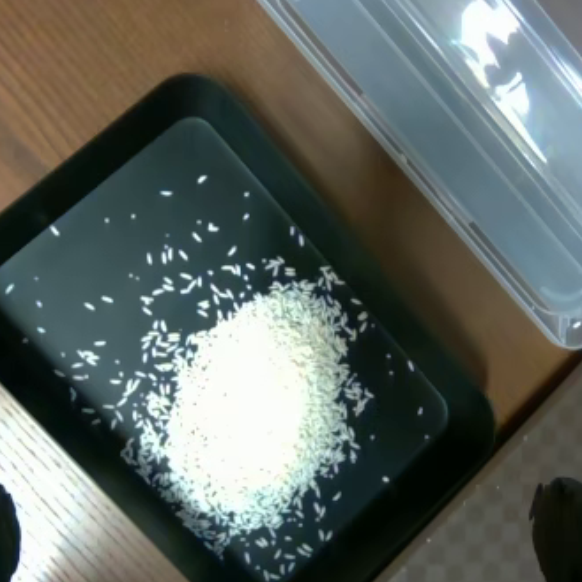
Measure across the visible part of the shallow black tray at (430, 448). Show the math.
Actual span ≈ 29.1 cm
Edge pixels: (53, 173), (405, 543)
Apparent span = √((405 − 53)² + (543 − 173)²) = 511 px
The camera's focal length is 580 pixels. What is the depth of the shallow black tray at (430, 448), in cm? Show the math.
Depth = focal length × actual span ÷ apparent span = 580 × 29.1 ÷ 511 = 33.0 cm
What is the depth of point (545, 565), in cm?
9.3
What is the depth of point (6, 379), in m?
0.31
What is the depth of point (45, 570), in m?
0.32
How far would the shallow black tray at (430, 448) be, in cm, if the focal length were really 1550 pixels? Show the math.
Depth = focal length × actual span ÷ apparent span = 1550 × 29.1 ÷ 511 = 88.3 cm
